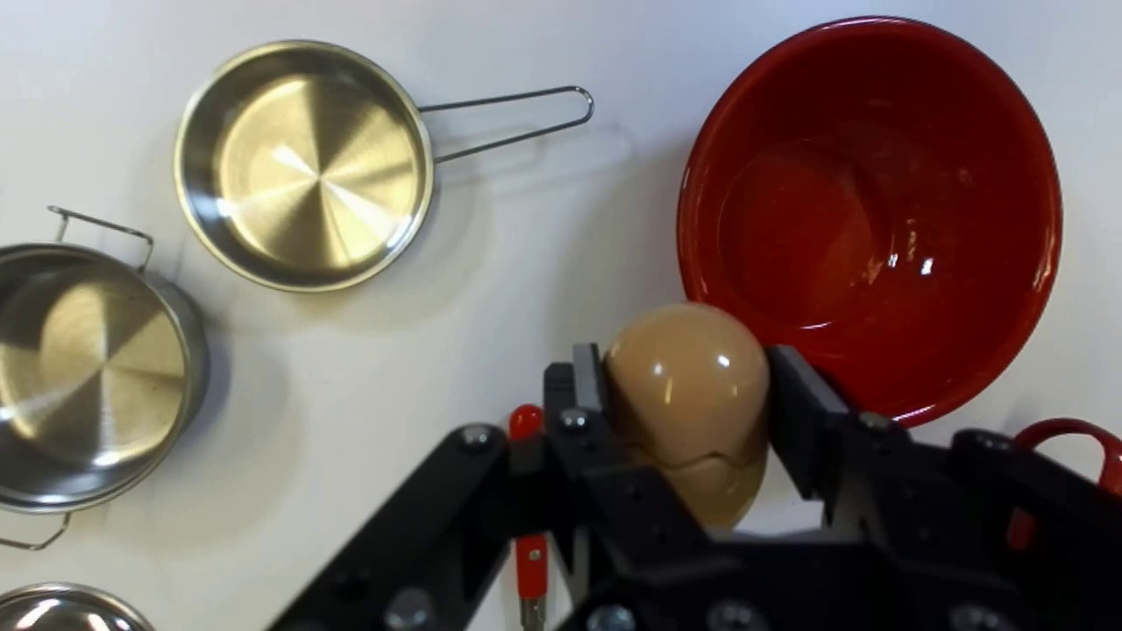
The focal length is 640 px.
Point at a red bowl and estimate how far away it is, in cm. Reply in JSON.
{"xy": [870, 198], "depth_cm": 30.5}
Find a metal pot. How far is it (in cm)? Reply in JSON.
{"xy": [102, 343], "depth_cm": 27.8}
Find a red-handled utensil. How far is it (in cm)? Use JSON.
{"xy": [531, 555], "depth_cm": 27.7}
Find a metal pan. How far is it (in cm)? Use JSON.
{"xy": [305, 160], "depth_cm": 28.0}
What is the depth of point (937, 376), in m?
0.263
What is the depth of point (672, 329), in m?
0.157
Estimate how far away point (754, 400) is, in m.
0.151
